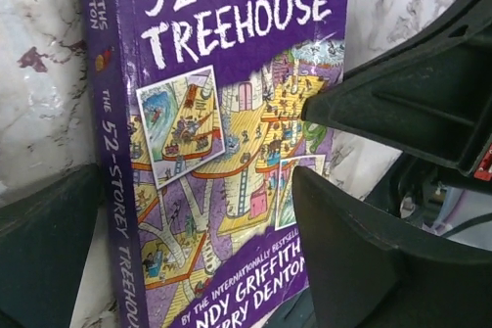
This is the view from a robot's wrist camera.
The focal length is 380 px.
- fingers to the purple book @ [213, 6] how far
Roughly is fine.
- approx. 7 cm
